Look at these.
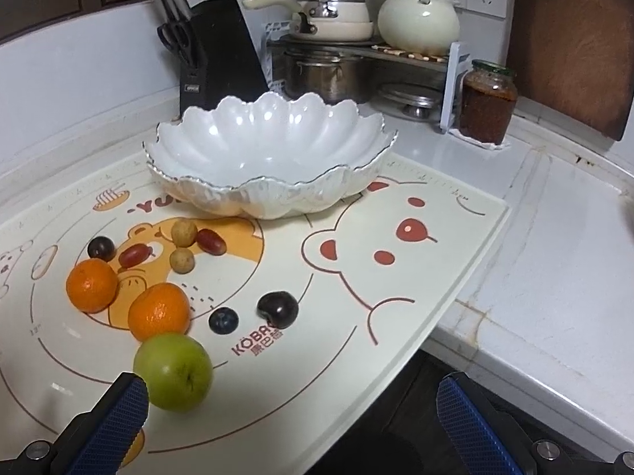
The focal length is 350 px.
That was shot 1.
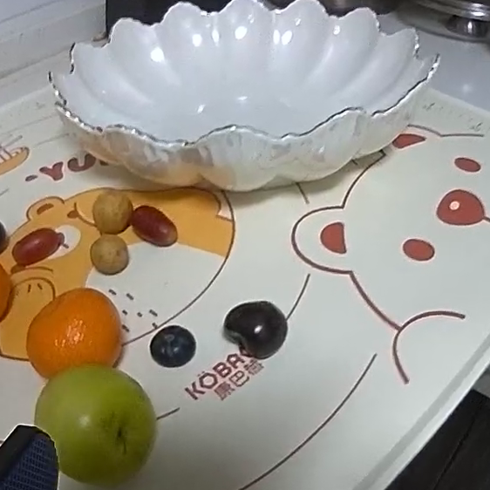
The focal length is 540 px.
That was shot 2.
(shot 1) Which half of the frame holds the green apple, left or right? left
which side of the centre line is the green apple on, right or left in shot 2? left
